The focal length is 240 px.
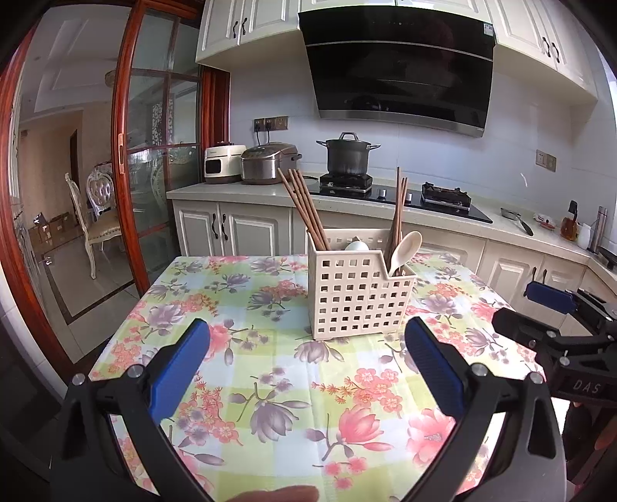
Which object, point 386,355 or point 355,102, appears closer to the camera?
point 386,355

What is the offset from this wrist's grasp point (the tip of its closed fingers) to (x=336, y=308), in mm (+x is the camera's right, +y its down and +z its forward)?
(40, 39, 188)

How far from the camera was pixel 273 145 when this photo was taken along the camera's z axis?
114.9 cm

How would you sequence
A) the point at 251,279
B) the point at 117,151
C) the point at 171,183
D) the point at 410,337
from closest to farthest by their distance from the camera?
the point at 410,337, the point at 251,279, the point at 117,151, the point at 171,183

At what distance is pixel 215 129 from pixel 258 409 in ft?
5.780

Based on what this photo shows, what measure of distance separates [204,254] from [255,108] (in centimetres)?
102.5

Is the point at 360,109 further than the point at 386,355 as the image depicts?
Yes

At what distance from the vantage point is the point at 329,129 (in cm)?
126.5

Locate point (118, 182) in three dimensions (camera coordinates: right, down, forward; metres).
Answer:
(-1.000, -0.382, 0.927)

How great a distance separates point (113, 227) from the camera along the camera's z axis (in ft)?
5.837

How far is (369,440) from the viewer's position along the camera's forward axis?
0.634 ft

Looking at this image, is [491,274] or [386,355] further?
[491,274]

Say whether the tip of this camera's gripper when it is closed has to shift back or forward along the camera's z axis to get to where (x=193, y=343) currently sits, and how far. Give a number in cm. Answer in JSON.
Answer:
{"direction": "back", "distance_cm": 3.4}

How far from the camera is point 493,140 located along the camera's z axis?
0.903 metres

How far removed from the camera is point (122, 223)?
3.330 ft

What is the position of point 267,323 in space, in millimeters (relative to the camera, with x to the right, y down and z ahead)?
(-65, 114, 375)

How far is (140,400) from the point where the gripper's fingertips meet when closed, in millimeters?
96

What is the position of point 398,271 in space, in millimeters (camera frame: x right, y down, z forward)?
(141, 26, 349)

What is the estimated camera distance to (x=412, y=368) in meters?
0.285

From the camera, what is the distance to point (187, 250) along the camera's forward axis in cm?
127.6

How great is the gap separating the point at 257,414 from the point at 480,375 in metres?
0.247

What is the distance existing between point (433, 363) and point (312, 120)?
4.818ft

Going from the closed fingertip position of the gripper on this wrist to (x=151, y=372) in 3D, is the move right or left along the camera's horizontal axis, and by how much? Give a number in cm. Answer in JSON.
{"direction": "left", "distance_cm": 5.8}

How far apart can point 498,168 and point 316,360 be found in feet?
4.573

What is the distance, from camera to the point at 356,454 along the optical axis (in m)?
0.178

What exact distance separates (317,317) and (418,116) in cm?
115.6

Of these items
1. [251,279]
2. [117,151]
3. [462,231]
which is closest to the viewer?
[251,279]
